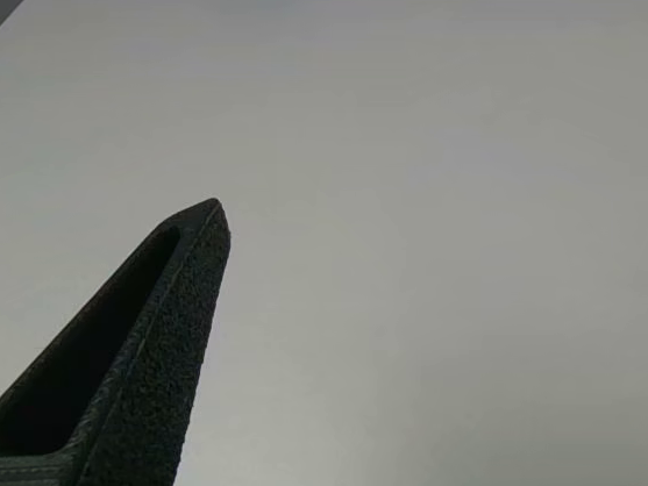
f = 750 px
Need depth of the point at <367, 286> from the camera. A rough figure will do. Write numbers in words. twenty-nine centimetres
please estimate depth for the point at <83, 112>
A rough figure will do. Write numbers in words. forty centimetres
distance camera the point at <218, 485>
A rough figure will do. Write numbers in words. twenty-four centimetres
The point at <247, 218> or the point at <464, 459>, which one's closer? the point at <464, 459>
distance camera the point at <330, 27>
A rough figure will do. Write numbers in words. forty-three centimetres
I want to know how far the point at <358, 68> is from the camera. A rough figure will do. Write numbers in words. forty centimetres
